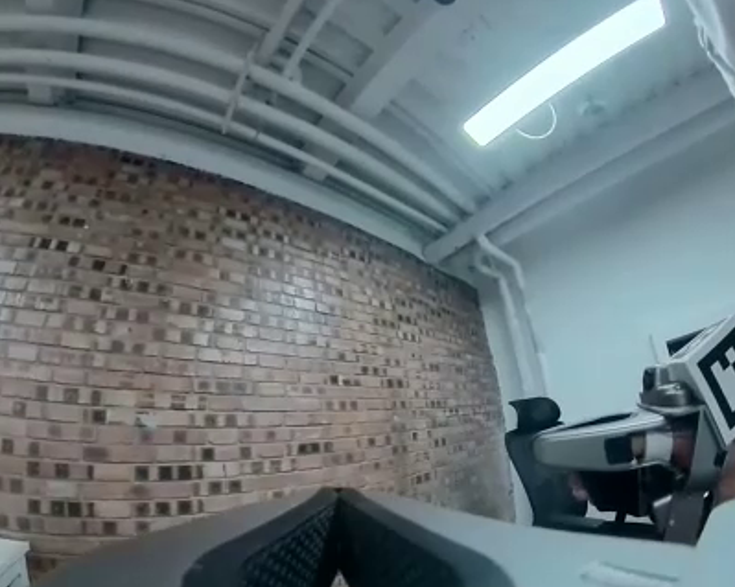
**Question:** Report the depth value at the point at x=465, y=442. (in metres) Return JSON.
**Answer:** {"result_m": 1.69}

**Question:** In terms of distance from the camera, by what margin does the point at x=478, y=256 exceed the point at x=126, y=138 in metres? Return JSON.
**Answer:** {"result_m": 1.25}

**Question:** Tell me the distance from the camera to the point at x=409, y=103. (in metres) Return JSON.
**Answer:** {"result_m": 1.76}

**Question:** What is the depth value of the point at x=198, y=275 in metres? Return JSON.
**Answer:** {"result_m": 1.02}

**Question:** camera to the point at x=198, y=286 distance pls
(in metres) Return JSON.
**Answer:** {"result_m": 1.00}

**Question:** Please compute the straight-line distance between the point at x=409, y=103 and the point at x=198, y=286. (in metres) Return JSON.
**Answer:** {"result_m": 1.75}

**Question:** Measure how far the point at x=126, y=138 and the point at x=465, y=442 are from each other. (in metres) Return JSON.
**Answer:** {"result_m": 2.68}

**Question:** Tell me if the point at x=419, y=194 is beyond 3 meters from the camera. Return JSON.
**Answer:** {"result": false}

